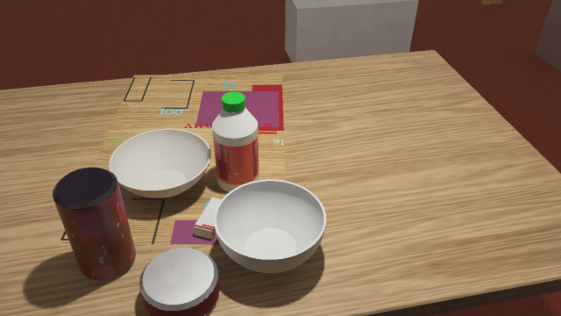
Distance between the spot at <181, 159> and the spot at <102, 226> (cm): 22.3
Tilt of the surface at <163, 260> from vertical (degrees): 89
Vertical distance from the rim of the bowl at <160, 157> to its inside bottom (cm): 4.6
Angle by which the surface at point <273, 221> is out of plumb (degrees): 52
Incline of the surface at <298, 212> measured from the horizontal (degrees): 55
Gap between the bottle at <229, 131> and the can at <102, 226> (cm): 14.8
